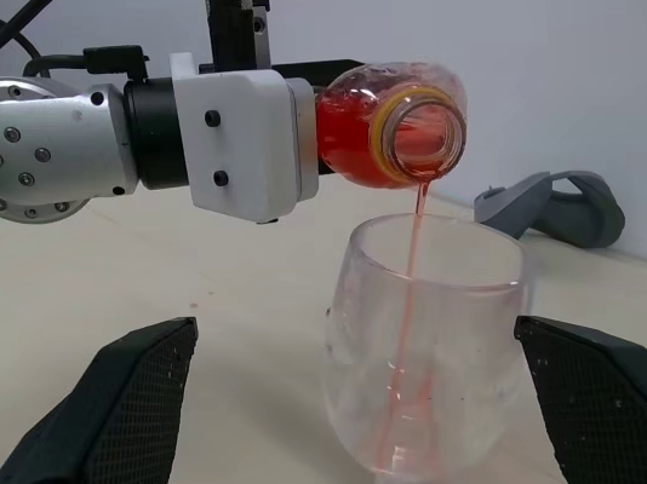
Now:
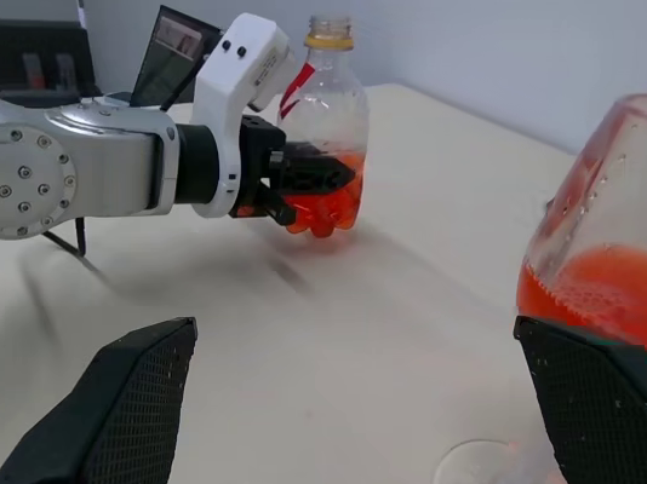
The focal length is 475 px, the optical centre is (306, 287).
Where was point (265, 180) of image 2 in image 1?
moved
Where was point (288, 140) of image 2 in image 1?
moved
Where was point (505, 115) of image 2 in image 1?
hidden
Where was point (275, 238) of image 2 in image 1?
hidden
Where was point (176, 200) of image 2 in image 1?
moved
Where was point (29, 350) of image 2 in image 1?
out of view
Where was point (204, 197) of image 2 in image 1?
moved
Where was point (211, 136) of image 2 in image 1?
moved
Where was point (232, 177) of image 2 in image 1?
moved
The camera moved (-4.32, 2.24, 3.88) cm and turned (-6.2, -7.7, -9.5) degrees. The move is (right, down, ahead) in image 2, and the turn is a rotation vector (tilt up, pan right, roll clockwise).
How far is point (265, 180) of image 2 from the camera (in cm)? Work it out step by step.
Match in image 1: it moved, so can't triangulate
Estimated depth ≈ 30.3 cm
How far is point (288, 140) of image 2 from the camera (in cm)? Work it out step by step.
Match in image 1: it moved, so can't triangulate
Estimated depth ≈ 30.2 cm
